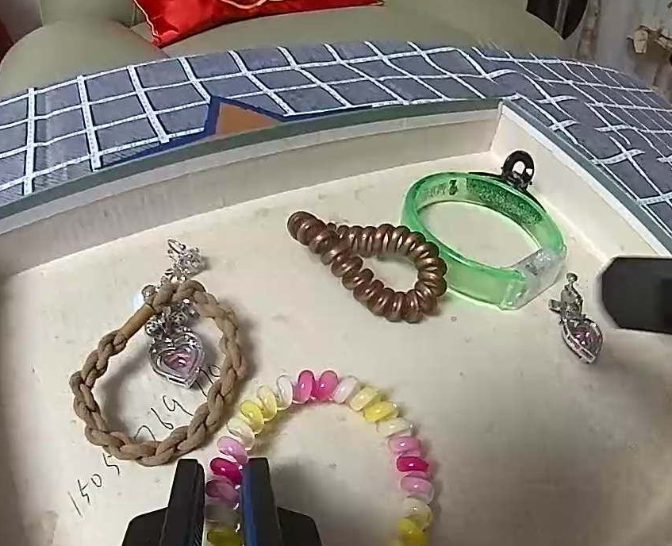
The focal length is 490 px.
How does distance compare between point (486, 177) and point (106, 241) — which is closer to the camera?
point (106, 241)

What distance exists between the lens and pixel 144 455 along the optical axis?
12.5cm

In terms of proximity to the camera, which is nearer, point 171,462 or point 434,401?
point 171,462

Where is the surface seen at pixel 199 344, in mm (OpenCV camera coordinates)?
(-44, 23, 152)

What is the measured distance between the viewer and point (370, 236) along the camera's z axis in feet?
0.620

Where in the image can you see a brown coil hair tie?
(378, 274)

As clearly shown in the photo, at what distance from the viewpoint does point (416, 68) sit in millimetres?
379

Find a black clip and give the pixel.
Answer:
[518, 170]

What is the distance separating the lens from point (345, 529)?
12.1 centimetres

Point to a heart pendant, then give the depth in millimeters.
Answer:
(176, 356), 148 millimeters

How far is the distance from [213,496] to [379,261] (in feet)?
0.372

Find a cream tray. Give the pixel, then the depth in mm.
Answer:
[616,487], 141 mm

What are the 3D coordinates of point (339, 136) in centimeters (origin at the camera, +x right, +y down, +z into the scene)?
(0.3, -6.4, 22.3)

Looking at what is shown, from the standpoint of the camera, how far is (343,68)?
14.02 inches

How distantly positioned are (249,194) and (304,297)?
2.48 inches

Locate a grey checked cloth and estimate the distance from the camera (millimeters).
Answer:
[140,98], 302 millimeters

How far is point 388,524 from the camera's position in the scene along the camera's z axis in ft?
0.406

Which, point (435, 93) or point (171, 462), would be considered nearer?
point (171, 462)

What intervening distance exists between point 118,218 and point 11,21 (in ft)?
4.664

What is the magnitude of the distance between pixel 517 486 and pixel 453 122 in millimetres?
186

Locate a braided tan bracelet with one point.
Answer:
[101,393]

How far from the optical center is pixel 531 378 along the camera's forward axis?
167 mm

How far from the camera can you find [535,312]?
19.1cm
